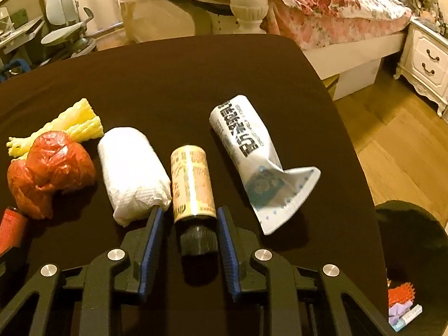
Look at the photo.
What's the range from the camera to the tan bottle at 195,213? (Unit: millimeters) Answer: Approximately 108 millimeters.
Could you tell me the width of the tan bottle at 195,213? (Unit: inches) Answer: Approximately 0.8 inches.
